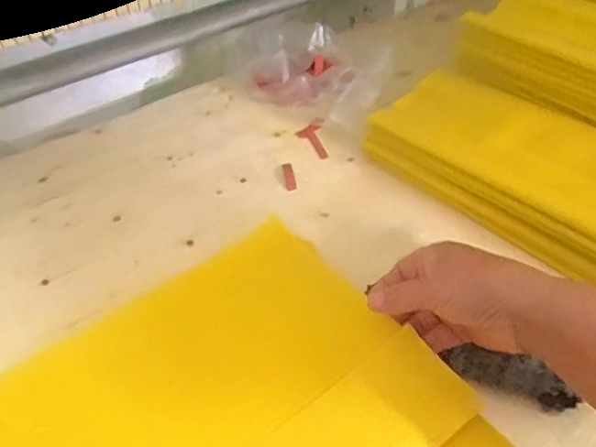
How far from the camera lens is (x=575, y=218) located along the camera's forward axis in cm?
48.9

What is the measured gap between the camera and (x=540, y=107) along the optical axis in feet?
1.97

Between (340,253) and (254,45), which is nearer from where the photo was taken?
(340,253)

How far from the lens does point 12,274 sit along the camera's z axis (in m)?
0.53

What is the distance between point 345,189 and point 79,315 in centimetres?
29.2

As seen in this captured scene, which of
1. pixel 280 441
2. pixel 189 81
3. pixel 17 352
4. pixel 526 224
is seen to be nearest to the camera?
pixel 280 441

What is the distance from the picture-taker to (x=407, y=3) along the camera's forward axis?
110.9 centimetres

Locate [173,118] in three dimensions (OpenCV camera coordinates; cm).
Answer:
(-16.2, -13.7, 72.8)

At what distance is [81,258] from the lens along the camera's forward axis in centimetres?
54.5

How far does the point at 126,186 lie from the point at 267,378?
320 mm

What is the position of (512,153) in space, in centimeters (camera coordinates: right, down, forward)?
(21.7, -7.1, 56.5)

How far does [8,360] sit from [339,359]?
27.5 cm

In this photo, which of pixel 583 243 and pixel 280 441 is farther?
pixel 583 243

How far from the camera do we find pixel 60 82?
0.72m

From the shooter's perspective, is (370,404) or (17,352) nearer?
(370,404)

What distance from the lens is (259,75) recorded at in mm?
711

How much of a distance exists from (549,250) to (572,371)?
0.20 m

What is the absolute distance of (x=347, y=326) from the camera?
41.2 cm

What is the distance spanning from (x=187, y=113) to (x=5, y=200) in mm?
248

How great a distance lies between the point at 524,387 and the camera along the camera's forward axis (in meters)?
0.41

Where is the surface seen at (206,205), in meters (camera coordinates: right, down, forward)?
(-0.098, -0.019, 0.596)

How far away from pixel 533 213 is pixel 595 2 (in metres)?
0.32

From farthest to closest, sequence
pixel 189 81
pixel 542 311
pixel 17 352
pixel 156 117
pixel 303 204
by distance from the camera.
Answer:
1. pixel 189 81
2. pixel 156 117
3. pixel 303 204
4. pixel 17 352
5. pixel 542 311
